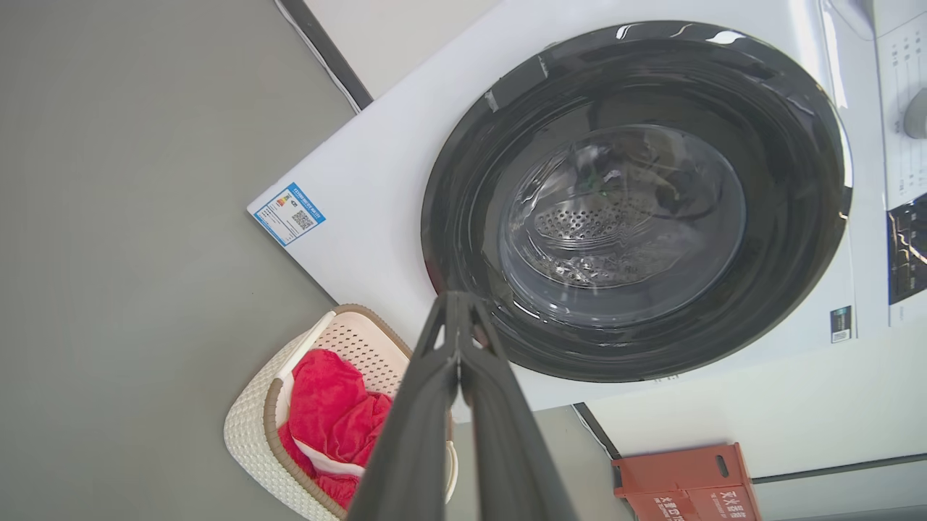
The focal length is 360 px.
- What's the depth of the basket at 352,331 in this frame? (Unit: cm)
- The basket at 352,331 sits about 55.6 cm away.
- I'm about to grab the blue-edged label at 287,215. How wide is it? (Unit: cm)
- My estimate is 7.2 cm.
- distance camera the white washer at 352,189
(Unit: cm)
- That's 51.2 cm.
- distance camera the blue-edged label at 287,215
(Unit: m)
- It's about 0.565 m away.
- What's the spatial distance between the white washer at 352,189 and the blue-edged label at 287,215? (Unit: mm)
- 136 mm
